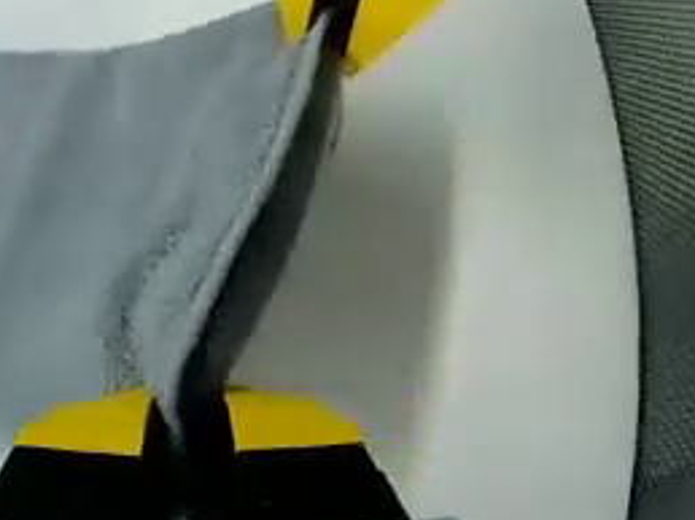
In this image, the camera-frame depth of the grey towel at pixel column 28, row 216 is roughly 0.214 meters.
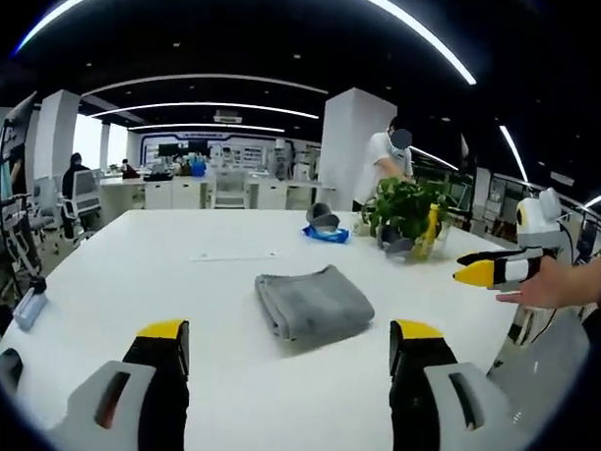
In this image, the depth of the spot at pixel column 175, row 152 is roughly 4.967 meters.
